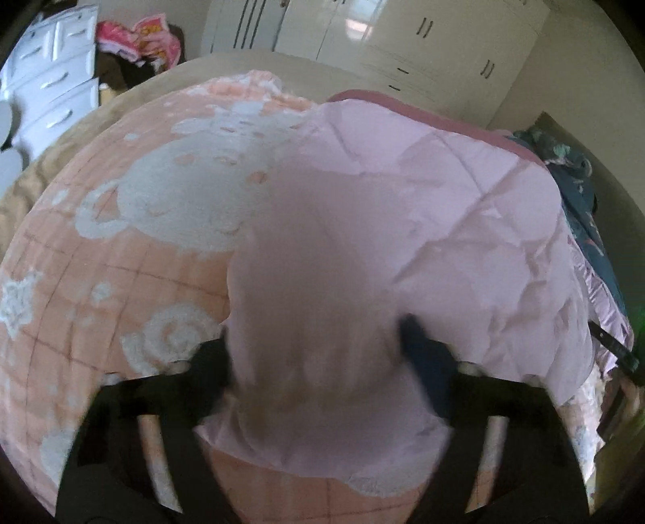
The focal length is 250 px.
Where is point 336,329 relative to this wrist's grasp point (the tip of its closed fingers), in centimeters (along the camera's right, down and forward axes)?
(0.7, -0.1, -1.8)

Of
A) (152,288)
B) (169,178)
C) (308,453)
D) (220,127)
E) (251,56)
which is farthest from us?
(251,56)

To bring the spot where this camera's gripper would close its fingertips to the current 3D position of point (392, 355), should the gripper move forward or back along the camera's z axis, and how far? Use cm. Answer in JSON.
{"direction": "back", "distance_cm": 2.5}

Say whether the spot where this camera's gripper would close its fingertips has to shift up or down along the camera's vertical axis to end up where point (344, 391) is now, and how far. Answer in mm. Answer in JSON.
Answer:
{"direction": "down", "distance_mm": 26}

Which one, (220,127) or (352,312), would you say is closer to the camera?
(352,312)

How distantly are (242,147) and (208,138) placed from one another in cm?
5.1

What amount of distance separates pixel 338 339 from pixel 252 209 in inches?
6.64

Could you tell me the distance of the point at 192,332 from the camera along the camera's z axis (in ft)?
0.48

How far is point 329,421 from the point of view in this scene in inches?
3.63

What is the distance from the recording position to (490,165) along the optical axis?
158 millimetres

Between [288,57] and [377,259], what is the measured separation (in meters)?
1.32

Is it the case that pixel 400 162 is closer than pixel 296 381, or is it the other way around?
pixel 296 381

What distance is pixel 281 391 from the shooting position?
97mm

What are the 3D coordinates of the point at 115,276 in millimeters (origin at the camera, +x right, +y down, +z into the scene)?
(-160, 16, 142)

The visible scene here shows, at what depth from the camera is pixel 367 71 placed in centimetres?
185.3

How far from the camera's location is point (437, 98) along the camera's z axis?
6.487ft

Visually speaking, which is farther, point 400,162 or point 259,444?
point 400,162

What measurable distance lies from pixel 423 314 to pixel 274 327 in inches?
2.97

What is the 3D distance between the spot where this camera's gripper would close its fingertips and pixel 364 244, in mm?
49

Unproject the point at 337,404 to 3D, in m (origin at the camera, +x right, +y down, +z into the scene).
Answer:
(0.007, 0.065, 0.096)

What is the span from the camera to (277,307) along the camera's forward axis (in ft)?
0.37

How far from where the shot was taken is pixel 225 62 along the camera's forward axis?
2.037ft

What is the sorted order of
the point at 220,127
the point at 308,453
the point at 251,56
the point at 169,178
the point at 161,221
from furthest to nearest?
the point at 251,56, the point at 220,127, the point at 169,178, the point at 161,221, the point at 308,453

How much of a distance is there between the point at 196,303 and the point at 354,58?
8.194 feet

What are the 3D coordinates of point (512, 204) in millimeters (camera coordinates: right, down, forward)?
(150, -41, 151)

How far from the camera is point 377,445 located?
8.5cm

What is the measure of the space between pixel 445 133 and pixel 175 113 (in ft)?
1.24
